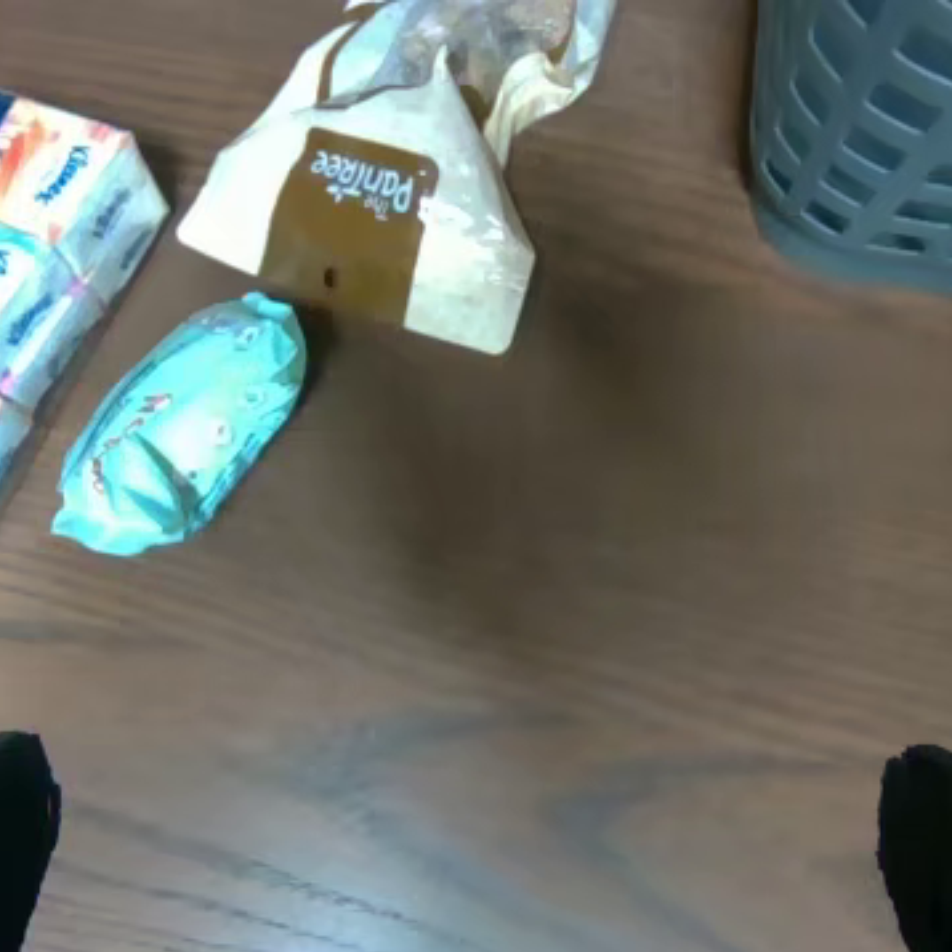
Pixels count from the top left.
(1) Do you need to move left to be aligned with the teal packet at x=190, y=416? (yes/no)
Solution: Yes.
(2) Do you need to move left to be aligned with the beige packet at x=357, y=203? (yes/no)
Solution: Yes.
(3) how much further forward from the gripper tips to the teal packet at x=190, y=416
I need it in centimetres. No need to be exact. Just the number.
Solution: 22
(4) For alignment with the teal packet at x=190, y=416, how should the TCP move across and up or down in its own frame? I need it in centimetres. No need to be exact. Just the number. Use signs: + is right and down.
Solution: (-10, 4)
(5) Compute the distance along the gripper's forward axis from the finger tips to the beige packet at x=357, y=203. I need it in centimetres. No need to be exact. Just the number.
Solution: 29
